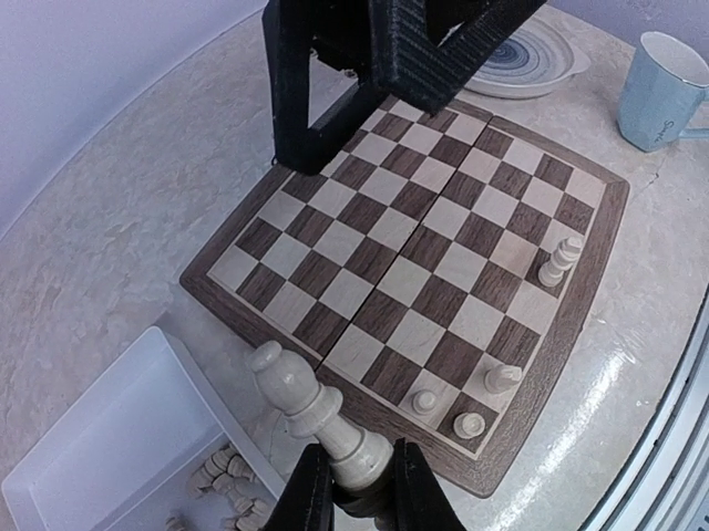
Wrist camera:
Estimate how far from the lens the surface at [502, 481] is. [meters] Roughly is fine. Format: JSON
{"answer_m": 0.23}
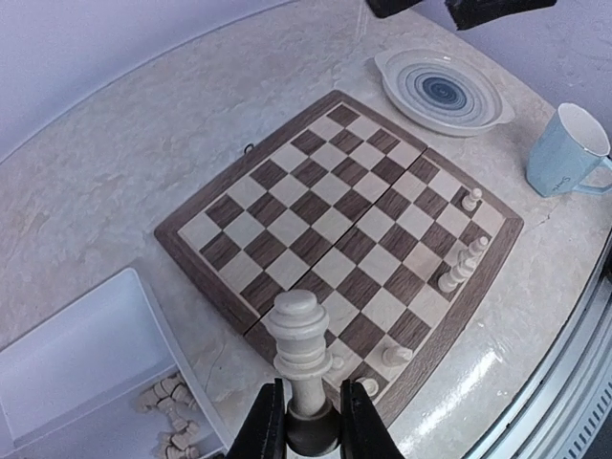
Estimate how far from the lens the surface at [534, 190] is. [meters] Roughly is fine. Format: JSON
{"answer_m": 0.38}
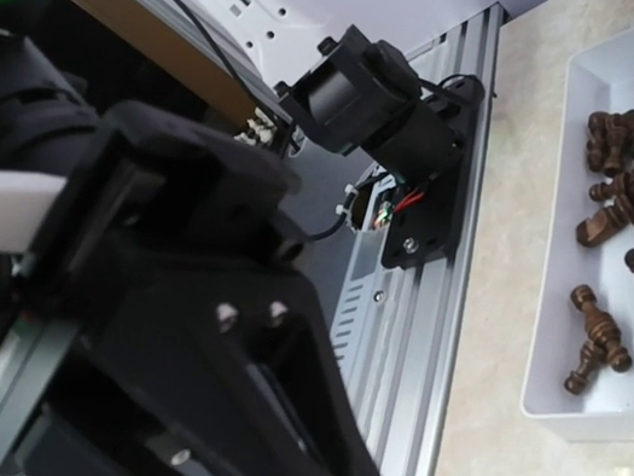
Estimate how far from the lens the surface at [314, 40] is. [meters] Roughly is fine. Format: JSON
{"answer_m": 0.41}
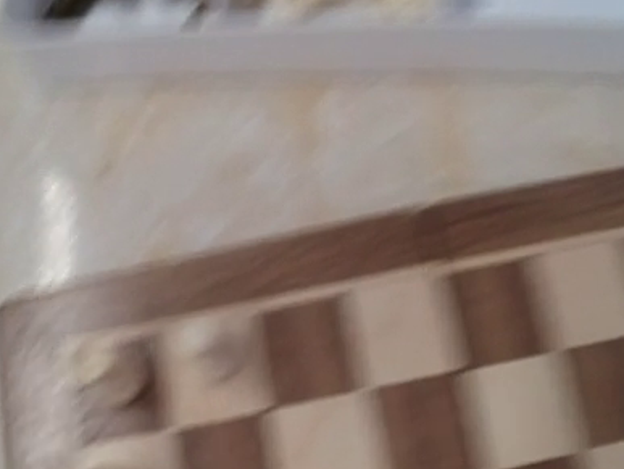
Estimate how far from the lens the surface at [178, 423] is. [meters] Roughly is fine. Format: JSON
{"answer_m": 0.24}
